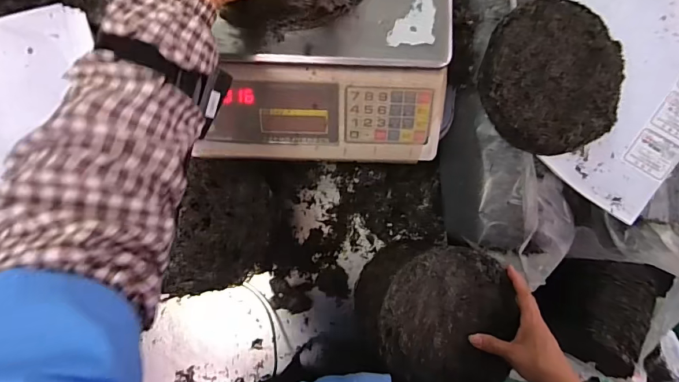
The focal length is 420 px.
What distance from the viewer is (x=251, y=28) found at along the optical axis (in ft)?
1.543

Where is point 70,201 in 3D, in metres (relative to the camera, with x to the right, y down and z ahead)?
(-0.175, 0.008, 0.292)

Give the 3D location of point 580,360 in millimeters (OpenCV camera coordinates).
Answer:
(493, 346, 792)

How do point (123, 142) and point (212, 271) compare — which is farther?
point (212, 271)

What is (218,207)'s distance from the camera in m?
0.566

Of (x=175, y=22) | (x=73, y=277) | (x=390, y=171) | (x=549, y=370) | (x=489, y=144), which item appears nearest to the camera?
(x=73, y=277)

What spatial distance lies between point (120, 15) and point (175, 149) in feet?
0.355

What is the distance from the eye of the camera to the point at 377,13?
480 millimetres

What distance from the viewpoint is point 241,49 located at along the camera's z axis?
479 millimetres

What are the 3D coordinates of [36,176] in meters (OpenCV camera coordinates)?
(-0.189, -0.008, 0.282)

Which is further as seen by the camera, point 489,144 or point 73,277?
point 489,144

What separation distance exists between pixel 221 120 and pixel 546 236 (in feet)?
1.551

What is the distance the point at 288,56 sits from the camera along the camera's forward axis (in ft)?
1.606

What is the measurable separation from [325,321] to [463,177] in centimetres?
34.1

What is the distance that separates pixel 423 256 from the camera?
0.532m

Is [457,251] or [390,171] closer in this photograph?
[457,251]

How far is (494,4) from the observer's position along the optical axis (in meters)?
0.601

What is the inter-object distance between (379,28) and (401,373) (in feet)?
1.354

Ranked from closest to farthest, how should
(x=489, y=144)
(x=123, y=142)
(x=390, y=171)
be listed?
1. (x=123, y=142)
2. (x=489, y=144)
3. (x=390, y=171)

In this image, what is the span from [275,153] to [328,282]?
0.898 ft

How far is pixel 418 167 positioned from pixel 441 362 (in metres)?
0.313

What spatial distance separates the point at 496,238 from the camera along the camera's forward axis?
1.949ft

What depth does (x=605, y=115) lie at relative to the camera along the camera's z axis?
554 millimetres
